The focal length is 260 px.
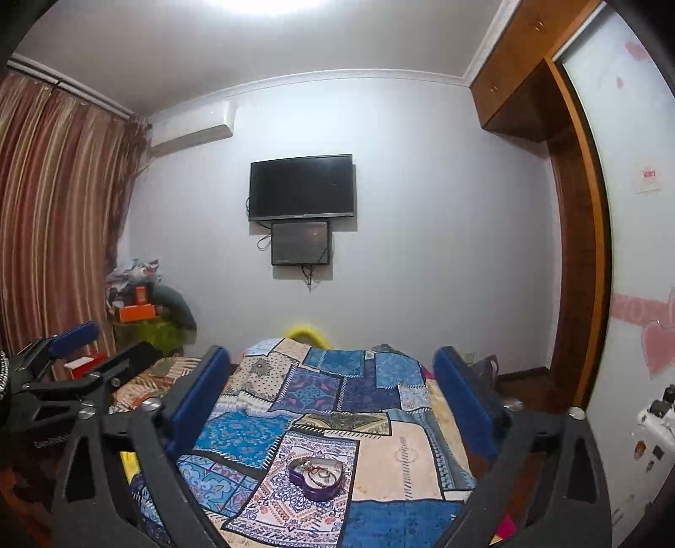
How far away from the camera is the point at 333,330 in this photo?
178.7cm

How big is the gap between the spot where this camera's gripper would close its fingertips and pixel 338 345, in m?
1.720

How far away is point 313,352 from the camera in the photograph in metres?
1.129

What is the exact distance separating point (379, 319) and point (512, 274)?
1093 mm

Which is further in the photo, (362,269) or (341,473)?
(362,269)

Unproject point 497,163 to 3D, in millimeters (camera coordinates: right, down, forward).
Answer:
(1313, -897, 1572)

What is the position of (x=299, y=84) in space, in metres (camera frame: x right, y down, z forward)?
(-0.237, -1.598, 1.702)

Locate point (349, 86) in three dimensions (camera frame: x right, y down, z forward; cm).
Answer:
(17.1, -153.6, 166.3)

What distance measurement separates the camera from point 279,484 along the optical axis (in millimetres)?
353

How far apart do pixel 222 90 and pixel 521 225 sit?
2.772 metres

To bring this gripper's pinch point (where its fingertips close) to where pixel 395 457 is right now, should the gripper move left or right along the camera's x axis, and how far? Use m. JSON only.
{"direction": "right", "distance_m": 0.140}

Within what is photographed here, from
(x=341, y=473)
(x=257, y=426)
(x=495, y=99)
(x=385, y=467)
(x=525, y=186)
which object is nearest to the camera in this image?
(x=341, y=473)

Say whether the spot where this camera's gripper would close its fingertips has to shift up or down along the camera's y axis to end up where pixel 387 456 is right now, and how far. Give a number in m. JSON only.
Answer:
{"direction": "down", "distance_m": 0.343}

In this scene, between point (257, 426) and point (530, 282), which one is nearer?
point (257, 426)

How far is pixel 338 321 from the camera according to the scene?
1779mm

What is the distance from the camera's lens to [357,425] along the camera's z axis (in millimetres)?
574

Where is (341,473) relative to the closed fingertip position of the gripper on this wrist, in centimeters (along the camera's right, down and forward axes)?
(2.1, 31.0, 23.8)

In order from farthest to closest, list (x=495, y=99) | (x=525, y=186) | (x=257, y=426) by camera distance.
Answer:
(x=525, y=186) > (x=495, y=99) > (x=257, y=426)

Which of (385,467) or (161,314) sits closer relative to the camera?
(385,467)

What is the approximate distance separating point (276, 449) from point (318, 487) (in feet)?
0.551

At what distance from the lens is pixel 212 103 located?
5.435 ft

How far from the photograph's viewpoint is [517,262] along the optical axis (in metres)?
1.605

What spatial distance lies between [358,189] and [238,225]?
899mm

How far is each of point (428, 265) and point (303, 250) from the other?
0.849 meters

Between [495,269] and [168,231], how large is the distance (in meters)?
2.623

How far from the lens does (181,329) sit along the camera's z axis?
183.7 centimetres

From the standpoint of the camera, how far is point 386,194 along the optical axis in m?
1.690
